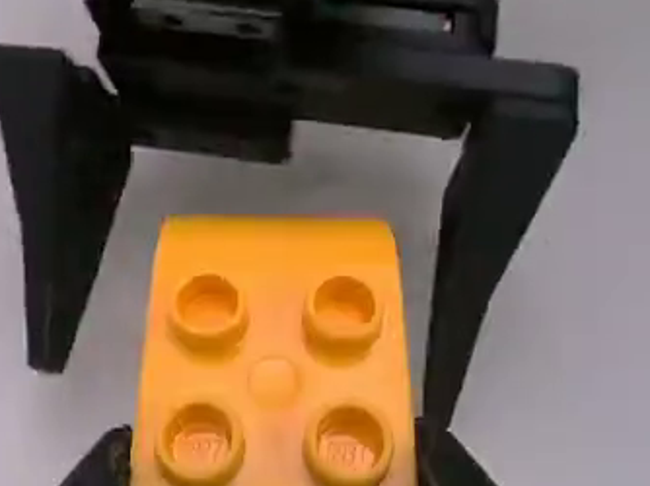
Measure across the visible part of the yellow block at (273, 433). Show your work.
Actual size ≈ 3.2 cm
Edges: (135, 433), (413, 433)
Apparent size = 413 − 135 = 278 px
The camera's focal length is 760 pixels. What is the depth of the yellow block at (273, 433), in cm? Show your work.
Depth = focal length × actual size ÷ apparent size = 760 × 3.2 ÷ 278 = 8.7 cm
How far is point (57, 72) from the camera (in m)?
0.18
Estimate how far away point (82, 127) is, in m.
0.19
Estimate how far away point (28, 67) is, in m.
0.18
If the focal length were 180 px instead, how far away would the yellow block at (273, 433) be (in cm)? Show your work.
Depth = focal length × actual size ÷ apparent size = 180 × 3.2 ÷ 278 = 2.1 cm
